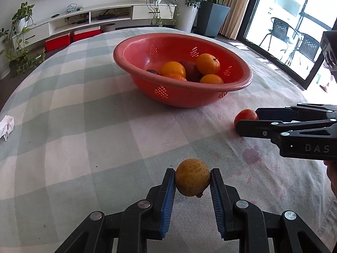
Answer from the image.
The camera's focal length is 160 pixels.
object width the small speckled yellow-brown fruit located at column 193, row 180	2.4 cm
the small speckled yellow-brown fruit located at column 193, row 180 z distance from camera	10.4 cm
